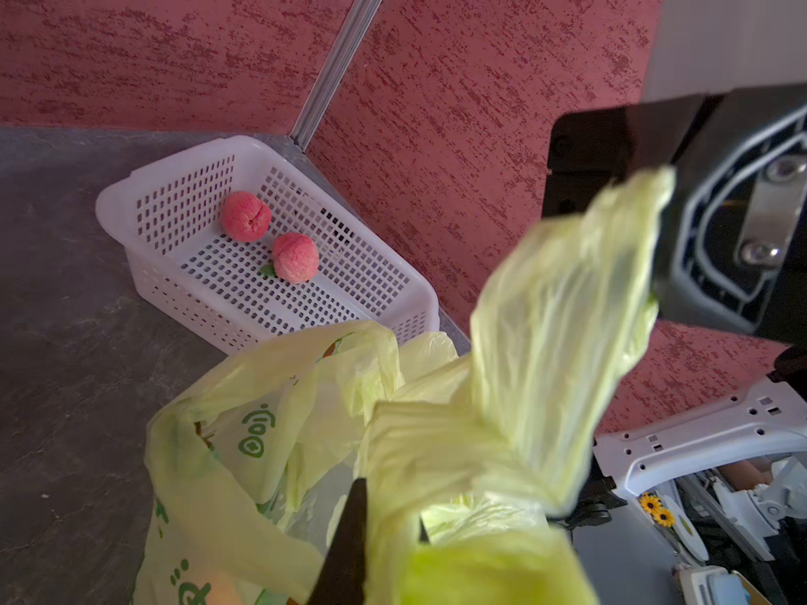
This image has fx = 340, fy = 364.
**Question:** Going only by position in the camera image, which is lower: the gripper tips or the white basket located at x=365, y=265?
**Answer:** the gripper tips

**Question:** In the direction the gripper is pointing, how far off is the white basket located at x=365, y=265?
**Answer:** 42.8 centimetres

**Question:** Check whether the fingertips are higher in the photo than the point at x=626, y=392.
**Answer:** no

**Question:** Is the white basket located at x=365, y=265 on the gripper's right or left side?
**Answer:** left

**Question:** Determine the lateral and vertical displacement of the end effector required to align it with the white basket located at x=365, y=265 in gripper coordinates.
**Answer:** left by 2.2 centimetres and down by 10.5 centimetres

